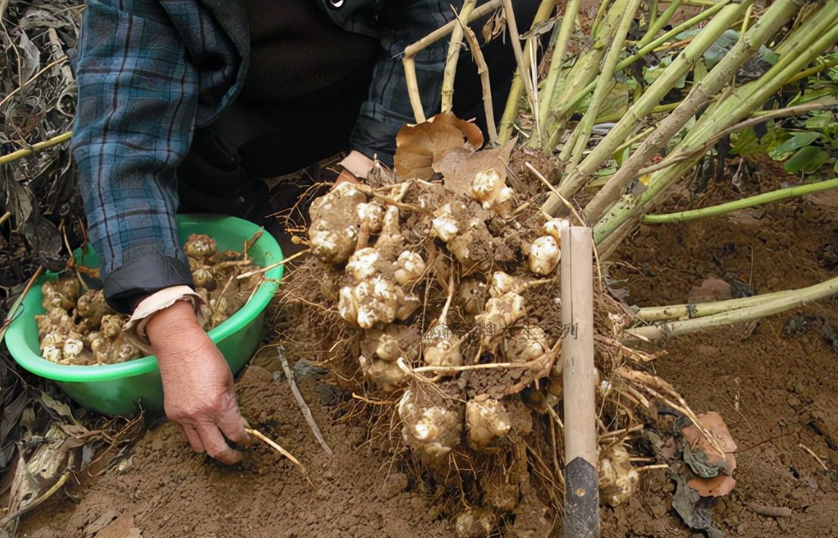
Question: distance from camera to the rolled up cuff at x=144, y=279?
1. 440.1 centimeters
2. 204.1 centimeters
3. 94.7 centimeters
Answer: 3

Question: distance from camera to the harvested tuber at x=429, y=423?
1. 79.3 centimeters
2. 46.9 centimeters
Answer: 1

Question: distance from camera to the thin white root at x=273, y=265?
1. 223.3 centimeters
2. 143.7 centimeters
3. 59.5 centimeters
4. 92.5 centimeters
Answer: 4

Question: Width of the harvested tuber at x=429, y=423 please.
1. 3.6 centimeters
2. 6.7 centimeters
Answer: 2

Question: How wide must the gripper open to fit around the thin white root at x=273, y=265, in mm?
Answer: 6 millimeters

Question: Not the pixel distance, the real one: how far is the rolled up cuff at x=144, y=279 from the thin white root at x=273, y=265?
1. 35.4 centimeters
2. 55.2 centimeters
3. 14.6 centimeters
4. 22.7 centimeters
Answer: 3

